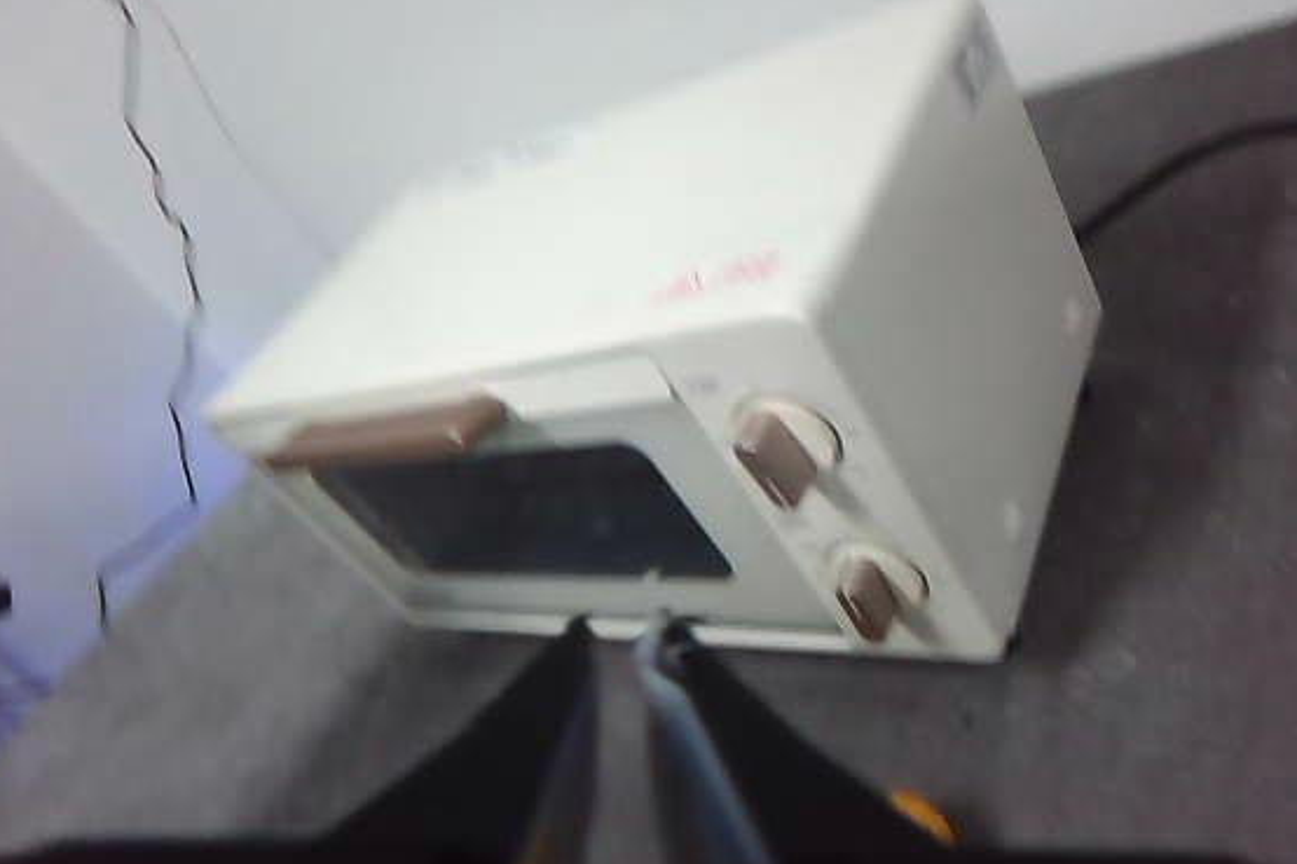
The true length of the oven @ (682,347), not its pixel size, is 39.8 cm.
